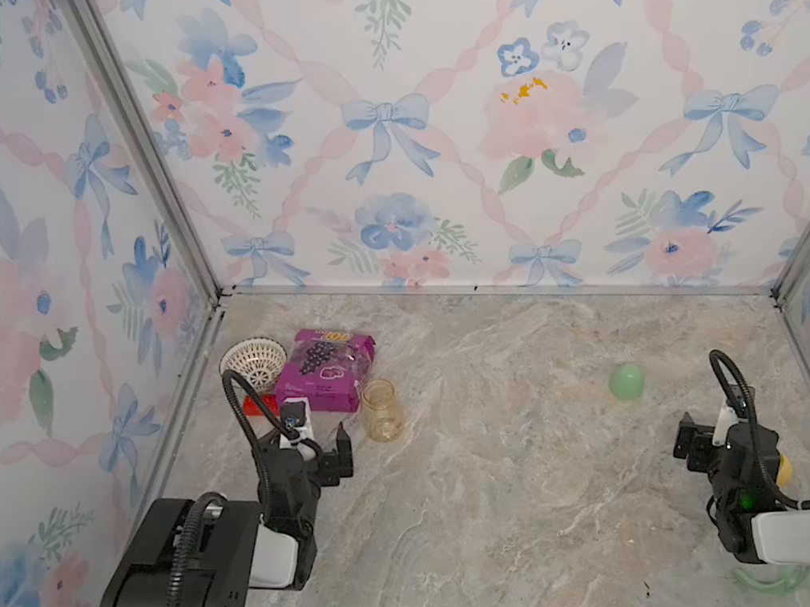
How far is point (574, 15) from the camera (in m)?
0.87
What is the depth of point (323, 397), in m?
1.01
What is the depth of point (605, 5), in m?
0.86
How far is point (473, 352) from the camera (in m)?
1.14
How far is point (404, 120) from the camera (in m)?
1.00
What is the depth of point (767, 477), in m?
0.71
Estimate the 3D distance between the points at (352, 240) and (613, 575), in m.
0.77
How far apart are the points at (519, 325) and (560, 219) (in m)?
0.22
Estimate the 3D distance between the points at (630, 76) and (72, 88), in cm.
81.6
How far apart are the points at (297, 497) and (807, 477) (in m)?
0.81
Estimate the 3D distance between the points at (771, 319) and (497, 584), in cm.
77.2
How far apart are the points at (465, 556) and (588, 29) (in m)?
0.80
